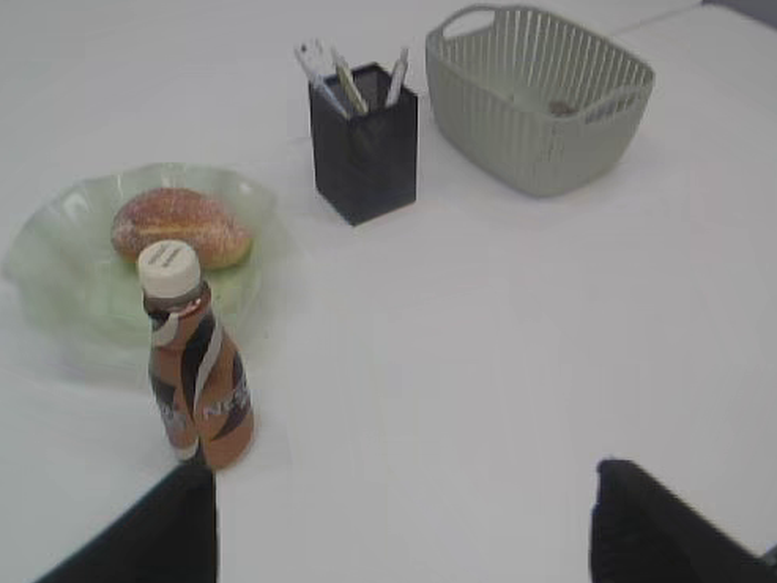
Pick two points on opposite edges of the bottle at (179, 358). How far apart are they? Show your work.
Physical size ≈ 5.1 cm
Edge pixels: (149, 367), (233, 343)
Apparent size = √((233 − 149)² + (367 − 343)²) = 87 px
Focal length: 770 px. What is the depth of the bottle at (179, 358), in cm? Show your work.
Distance = focal length × physical size / apparent size = 770 × 5.1 / 87 = 45.1 cm
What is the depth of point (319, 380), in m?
0.576
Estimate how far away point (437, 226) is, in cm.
70.6
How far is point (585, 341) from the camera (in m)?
0.605
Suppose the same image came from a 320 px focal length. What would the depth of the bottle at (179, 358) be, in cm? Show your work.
Distance = focal length × physical size / apparent size = 320 × 5.1 / 87 = 18.8 cm
